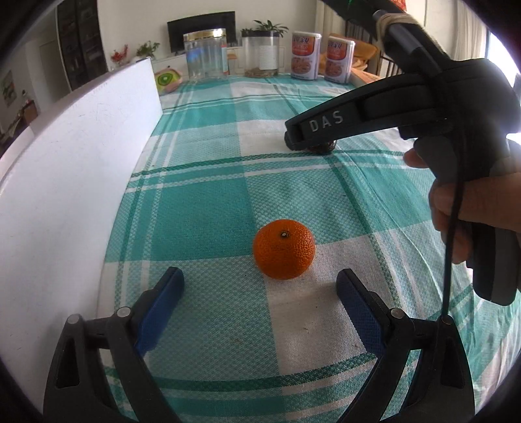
### Width of the orange please. Use inches. Just the number.
1.3

### Tell me how far into the scene the orange sits, measured from the camera. Use inches. Just the number.
3.9

### From where this photo was taken, how far away is the teal-and-white checked cloth in inches? Just the number.
3.5

